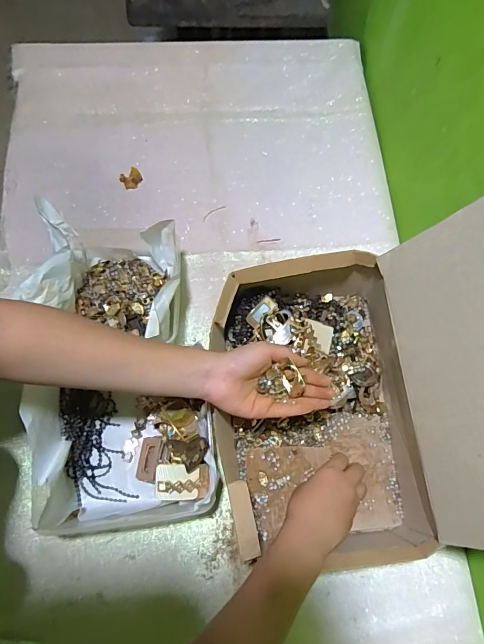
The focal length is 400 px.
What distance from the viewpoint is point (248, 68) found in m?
0.722

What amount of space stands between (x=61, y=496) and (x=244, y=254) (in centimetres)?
40.5

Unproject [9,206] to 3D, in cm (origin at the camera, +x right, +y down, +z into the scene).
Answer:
(-35.5, -17.5, 62.3)

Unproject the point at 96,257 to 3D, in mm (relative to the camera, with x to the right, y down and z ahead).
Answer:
(-205, -89, 568)

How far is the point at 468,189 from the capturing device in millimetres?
466

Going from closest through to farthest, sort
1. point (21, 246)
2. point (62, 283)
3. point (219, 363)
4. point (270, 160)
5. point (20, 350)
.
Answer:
point (20, 350) < point (219, 363) < point (62, 283) < point (21, 246) < point (270, 160)

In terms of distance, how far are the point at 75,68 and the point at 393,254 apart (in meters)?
0.631

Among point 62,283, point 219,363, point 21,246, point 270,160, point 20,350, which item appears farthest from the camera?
point 270,160

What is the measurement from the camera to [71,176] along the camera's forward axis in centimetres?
65.3

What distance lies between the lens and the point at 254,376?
0.426 meters

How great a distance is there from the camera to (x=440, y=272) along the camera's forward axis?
1.357ft

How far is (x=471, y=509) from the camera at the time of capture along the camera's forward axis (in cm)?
35.3

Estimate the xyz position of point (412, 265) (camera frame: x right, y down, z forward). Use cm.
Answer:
(18.7, -6.1, 44.2)

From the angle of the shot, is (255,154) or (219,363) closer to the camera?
(219,363)

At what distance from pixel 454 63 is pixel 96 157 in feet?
1.692

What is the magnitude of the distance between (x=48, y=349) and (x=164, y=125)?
0.506 meters

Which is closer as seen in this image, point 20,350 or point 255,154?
point 20,350

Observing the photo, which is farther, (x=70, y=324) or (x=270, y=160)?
(x=270, y=160)

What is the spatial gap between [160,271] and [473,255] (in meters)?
0.386

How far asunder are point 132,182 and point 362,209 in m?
0.364

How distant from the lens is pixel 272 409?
1.387 feet

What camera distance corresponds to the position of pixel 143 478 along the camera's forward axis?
0.479 metres

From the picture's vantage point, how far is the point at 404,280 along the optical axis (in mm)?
450
